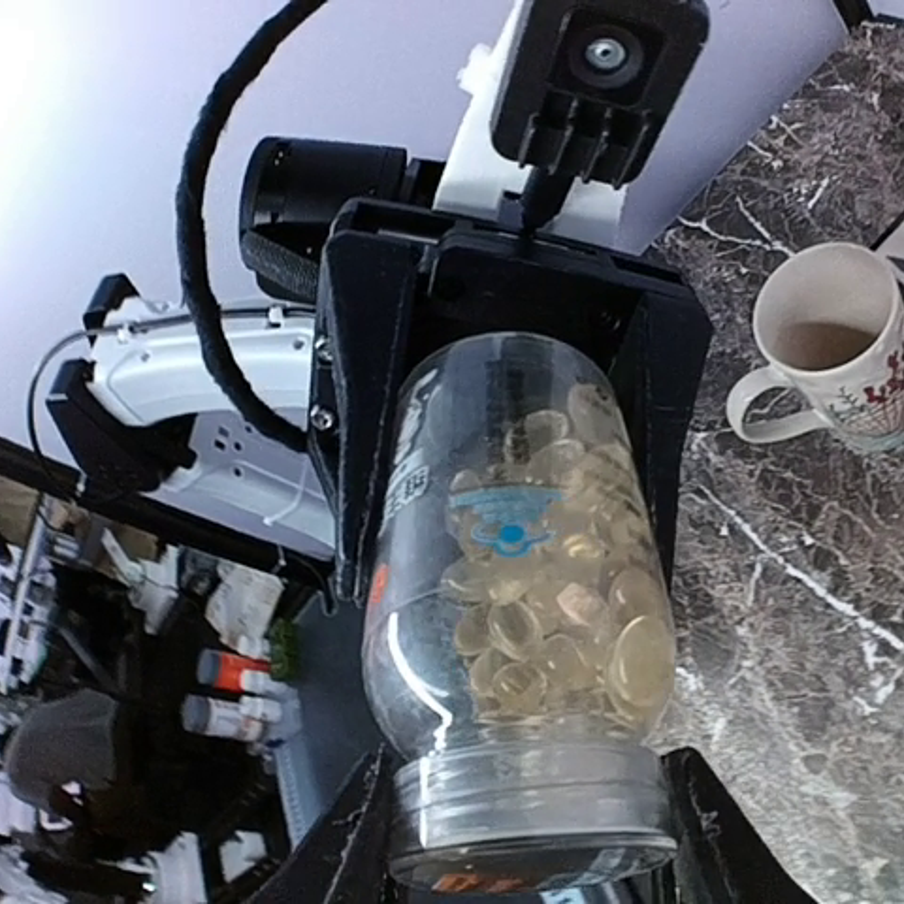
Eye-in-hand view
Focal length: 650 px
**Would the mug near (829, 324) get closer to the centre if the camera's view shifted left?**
No.

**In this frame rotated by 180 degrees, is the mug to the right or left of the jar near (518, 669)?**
Left.

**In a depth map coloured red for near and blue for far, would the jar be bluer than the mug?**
No.

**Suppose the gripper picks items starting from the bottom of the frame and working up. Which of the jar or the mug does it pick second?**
The mug.

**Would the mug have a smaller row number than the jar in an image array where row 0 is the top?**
Yes.

